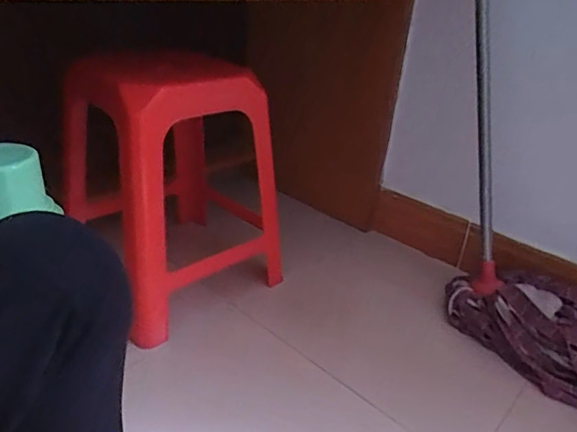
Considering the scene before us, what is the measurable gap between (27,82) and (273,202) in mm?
517

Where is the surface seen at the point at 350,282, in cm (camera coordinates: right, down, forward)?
(15.5, 16.7, 119.7)

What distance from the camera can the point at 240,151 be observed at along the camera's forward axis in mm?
1294

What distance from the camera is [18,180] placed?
0.579 meters

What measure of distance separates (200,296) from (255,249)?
149 millimetres

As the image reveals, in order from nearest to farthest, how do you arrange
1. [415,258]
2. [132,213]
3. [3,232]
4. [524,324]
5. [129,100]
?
[3,232] < [129,100] < [132,213] < [524,324] < [415,258]

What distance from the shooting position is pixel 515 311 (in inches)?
35.58

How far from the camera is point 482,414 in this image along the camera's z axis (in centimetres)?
79.9

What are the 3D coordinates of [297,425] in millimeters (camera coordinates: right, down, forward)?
(14, 332, 762)

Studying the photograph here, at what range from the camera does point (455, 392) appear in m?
0.844

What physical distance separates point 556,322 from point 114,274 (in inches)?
32.59

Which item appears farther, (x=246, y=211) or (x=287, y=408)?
(x=246, y=211)

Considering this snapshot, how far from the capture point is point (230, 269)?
1080mm

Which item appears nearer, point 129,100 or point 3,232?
point 3,232

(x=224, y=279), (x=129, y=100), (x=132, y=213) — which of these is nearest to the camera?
(x=129, y=100)

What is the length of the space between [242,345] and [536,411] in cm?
51.8

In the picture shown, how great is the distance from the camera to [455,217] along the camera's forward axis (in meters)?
1.168

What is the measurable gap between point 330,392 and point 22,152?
592 millimetres

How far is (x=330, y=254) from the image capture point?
1.304 metres

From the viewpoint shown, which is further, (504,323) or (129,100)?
(504,323)

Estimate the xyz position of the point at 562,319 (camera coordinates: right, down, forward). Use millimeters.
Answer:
(507, 192, 889)

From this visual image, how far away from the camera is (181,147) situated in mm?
1125

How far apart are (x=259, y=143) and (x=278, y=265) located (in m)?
0.278
